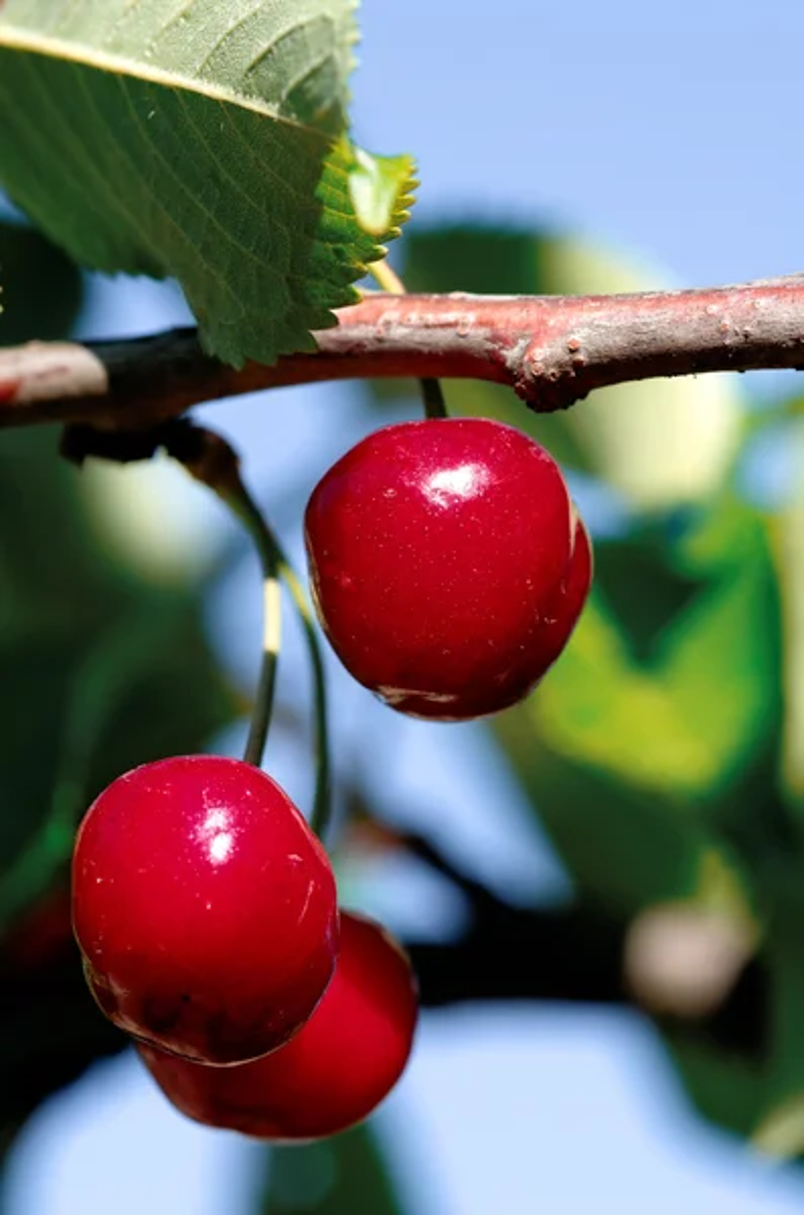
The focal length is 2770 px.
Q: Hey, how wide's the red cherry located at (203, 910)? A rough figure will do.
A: 0.02 metres
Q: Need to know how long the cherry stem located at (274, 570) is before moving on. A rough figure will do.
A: 0.03 metres
